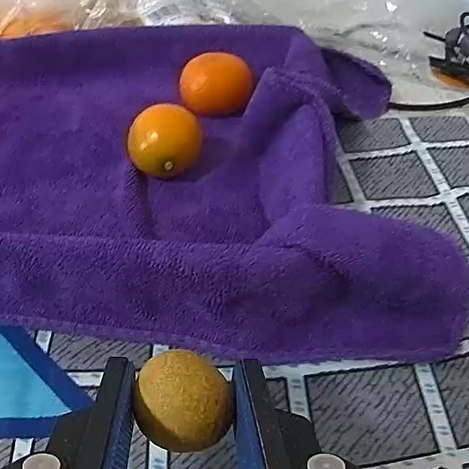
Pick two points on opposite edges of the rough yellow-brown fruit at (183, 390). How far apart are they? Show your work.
Real span ≈ 2.4 cm
Edge pixels: (183, 349), (183, 452)
Span in the image = 452 - 349 = 103 px
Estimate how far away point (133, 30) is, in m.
0.296
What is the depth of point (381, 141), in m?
0.236
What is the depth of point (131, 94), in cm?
28.8
